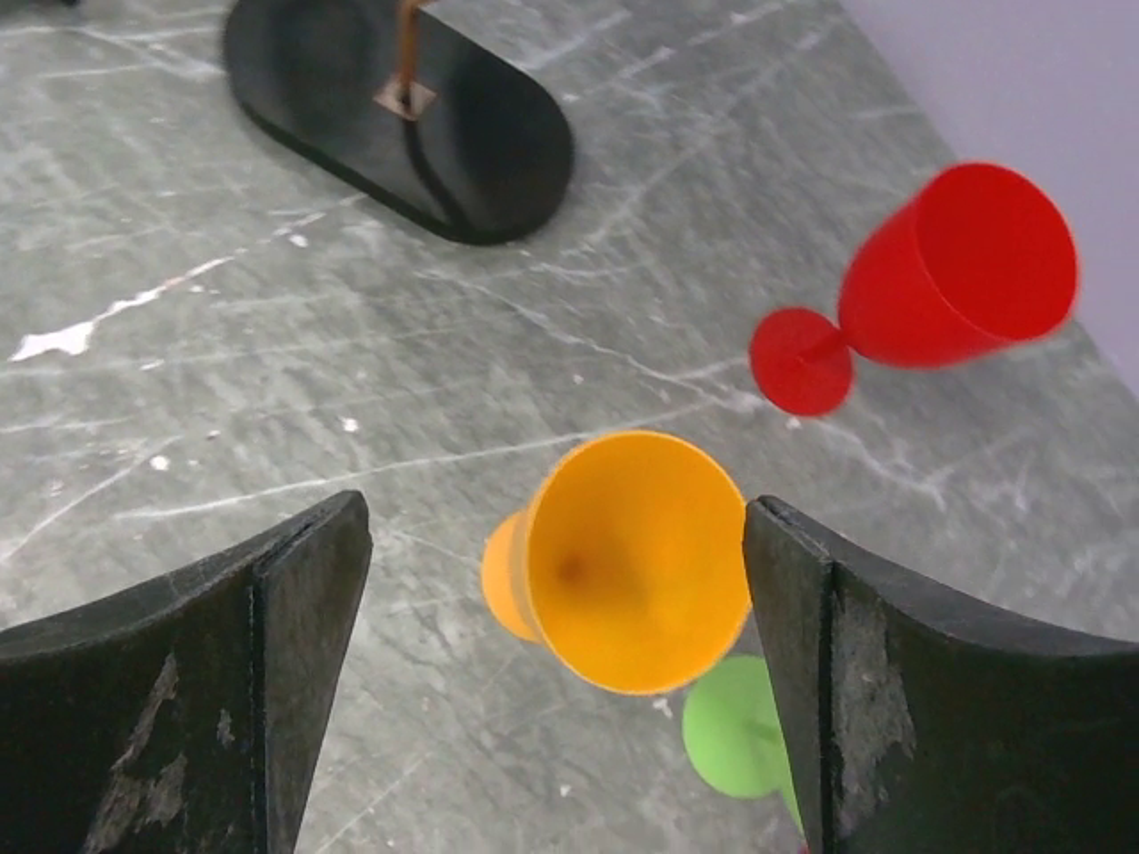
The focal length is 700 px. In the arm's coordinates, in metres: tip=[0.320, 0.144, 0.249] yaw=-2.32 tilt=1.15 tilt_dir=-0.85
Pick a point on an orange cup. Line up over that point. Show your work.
Orange cup: pixel (614, 573)
Spot straight below the gripper: (476, 561)
Error right in the picture ≈ 0.057 m
Error up in the picture ≈ -0.008 m
Picture right, in the arm's axes = (cos(yaw), sin(yaw)) = (cos(-2.32), sin(-2.32)) = (-0.681, -0.732)
Picture up, in the arm's axes = (-sin(yaw), cos(yaw)) = (0.732, -0.681)
Move = error right × picture right + error up × picture up = 0.057 × (-0.681, -0.732) + (-0.008) × (0.732, -0.681) = (-0.045, -0.036) m
Target = tip + move = (0.320, 0.144) + (-0.045, -0.036) = (0.275, 0.108) m
Distance to move = √((-0.045)² + (-0.036)²) = 0.058 m
Lined up before moving (within 0.02 m)? 0.058 ≥ 0.02, so no
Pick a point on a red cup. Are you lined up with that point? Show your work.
Red cup: pixel (967, 274)
Spot straight below the gripper: (476, 561)
Error right in the picture ≈ 0.227 m
Error up in the picture ≈ 0.138 m
Picture right, in the arm's axes = (cos(yaw), sin(yaw)) = (cos(-2.32), sin(-2.32)) = (-0.681, -0.732)
Picture up, in the arm's axes = (-sin(yaw), cos(yaw)) = (0.732, -0.681)
Move = error right × picture right + error up × picture up = 0.227 × (-0.681, -0.732) + 0.138 × (0.732, -0.681) = (-0.054, -0.260) m
Target = tip + move = (0.320, 0.144) + (-0.054, -0.260) = (0.266, -0.116) m
Distance to move = √((-0.054)² + (-0.260)²) = 0.266 m
Lined up (within 0.02 m)? 0.266 ≥ 0.02, so no
